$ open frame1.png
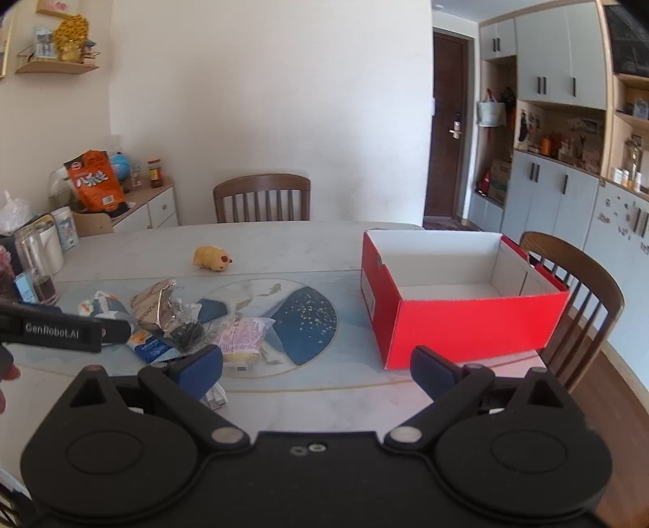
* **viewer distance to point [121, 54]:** 96.5 cm
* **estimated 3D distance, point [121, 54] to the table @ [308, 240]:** 144.0 cm
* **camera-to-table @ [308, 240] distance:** 72.7 cm
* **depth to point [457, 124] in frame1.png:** 269.3 cm
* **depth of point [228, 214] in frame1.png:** 136.1 cm
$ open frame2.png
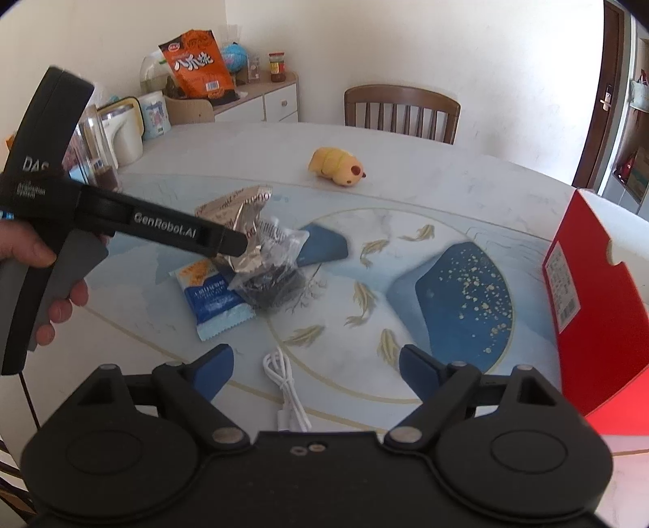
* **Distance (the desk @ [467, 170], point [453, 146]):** 12.4 cm
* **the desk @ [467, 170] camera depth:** 46.2 cm
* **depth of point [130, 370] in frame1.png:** 34.4 cm
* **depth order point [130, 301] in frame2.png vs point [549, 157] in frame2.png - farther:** point [549, 157] in frame2.png
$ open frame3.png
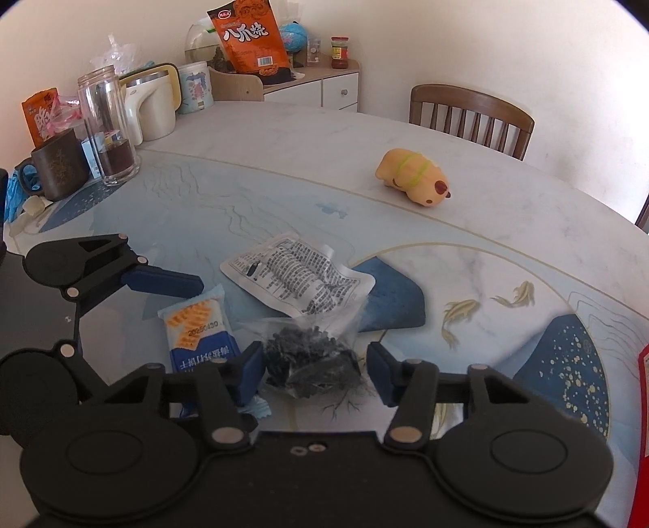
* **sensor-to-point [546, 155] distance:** 81.3 cm
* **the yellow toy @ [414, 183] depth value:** 27.5 cm
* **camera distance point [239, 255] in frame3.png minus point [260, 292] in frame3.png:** 3.5 cm
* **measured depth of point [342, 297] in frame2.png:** 26.6 cm
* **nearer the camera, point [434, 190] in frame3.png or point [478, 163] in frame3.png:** point [434, 190] in frame3.png
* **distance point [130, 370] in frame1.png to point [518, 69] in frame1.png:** 303.1 cm
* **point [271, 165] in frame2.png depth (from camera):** 47.2 cm
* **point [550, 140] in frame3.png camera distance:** 77.2 cm
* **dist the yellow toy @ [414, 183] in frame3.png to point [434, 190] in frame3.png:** 2.0 cm
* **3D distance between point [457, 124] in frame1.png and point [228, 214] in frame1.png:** 270.2 cm
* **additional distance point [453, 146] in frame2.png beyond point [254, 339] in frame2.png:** 31.2 cm
